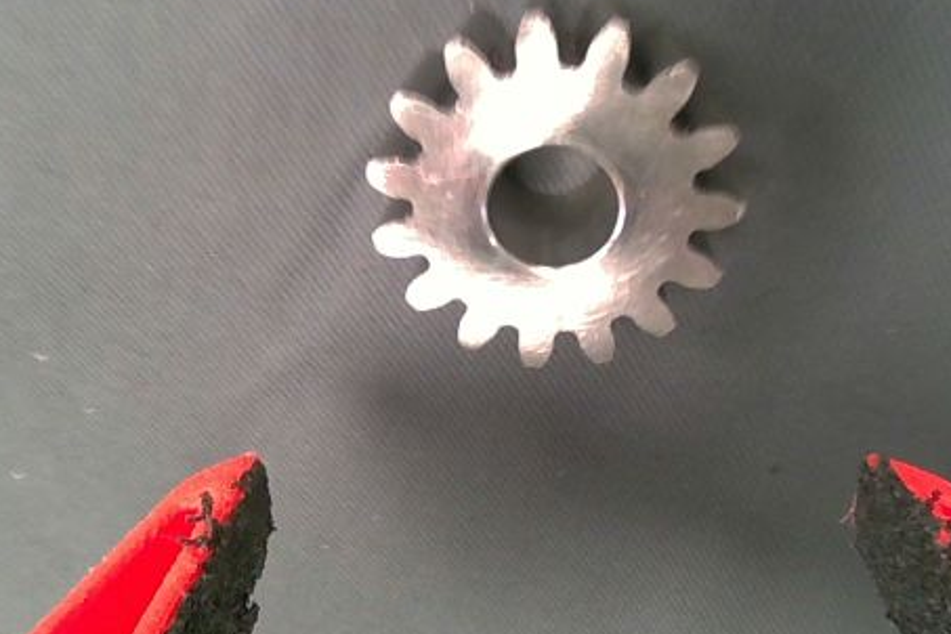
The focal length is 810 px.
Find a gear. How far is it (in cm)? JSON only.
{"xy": [551, 101], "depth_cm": 8.7}
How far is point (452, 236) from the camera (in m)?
0.096
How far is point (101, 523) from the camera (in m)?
0.151
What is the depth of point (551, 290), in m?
0.099
